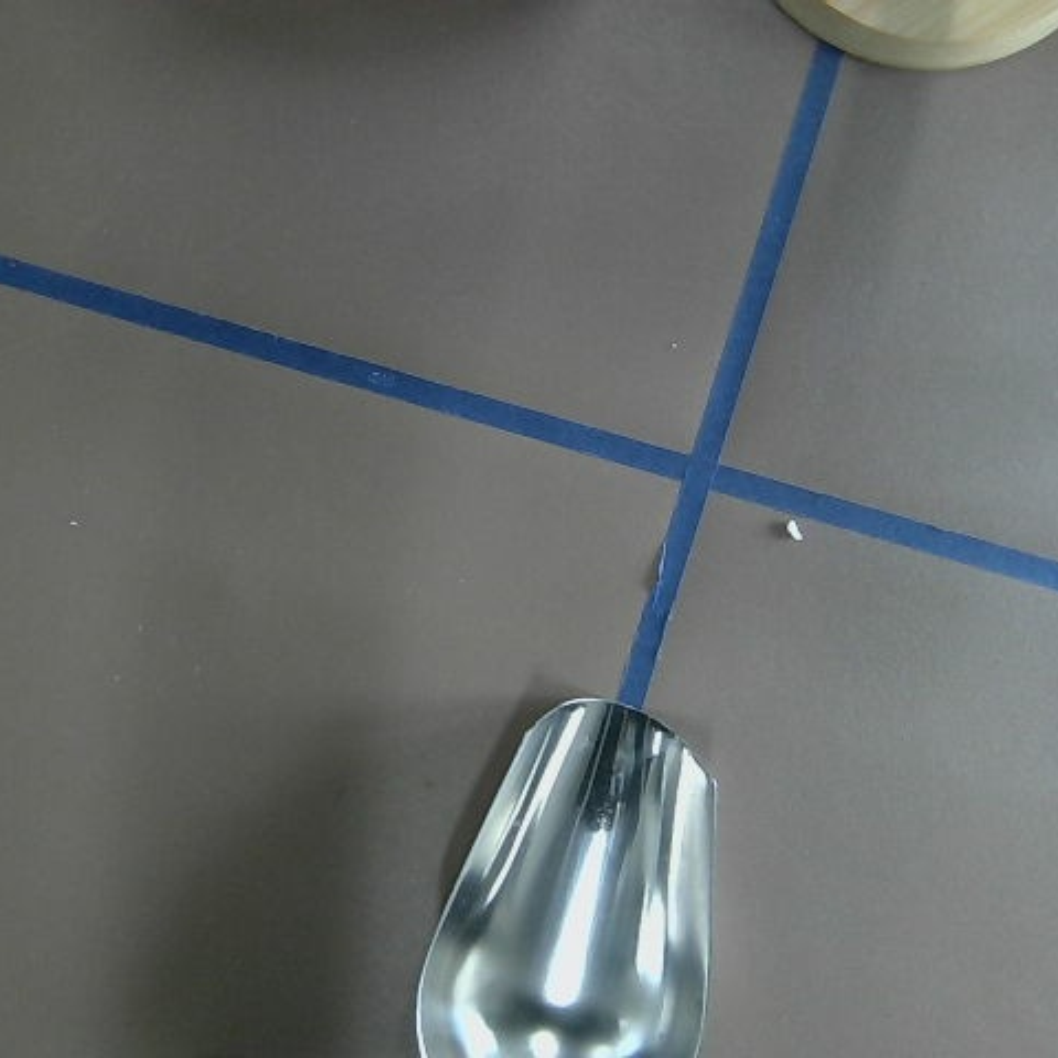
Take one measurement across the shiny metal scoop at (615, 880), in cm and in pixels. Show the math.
Physical size ~ 9.1 cm
Opposite edges: (459, 876), (710, 884)
Size in the image = sqrt((710 - 459)**2 + (884 - 876)**2) = 251 px
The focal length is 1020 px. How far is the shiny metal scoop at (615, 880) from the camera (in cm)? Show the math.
Distance = focal length * physical size / size in the image = 1020 * 9.1 / 251 = 37.0 cm
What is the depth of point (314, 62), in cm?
36.3
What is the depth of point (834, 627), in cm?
37.2
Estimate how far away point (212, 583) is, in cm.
37.3
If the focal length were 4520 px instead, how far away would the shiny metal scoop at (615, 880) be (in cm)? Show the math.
Distance = focal length * physical size / size in the image = 4520 * 9.1 / 251 = 163.9 cm
